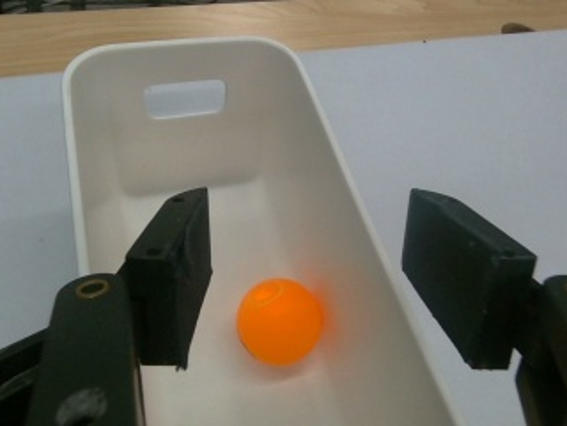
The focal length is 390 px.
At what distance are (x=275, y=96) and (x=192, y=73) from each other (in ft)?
0.139

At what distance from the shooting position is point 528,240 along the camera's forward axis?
0.887ft

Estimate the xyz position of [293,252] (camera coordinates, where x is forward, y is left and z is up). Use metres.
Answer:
(0.225, -0.005, -0.023)

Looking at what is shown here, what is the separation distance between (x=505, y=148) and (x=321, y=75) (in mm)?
160

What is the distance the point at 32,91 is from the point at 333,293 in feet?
0.852

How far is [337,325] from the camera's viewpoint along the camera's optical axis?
179 millimetres

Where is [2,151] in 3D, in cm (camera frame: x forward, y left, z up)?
(24.6, 18.6, 4.0)

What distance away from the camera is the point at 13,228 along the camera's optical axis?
0.731 ft

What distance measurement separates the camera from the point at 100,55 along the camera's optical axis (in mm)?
160

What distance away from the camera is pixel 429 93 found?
33.2 centimetres

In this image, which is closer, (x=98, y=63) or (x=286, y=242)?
(x=98, y=63)

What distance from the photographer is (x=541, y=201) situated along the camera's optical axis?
290 mm

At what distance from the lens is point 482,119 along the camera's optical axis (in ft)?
1.067

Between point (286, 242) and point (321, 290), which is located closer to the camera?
point (321, 290)

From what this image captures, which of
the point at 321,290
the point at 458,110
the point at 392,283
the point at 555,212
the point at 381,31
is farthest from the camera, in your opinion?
the point at 381,31

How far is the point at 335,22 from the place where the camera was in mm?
400

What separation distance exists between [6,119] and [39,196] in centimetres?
7.0

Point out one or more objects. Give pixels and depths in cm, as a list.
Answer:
- white bin (107, 114): 18.2 cm
- orange ball (280, 322): 18.8 cm
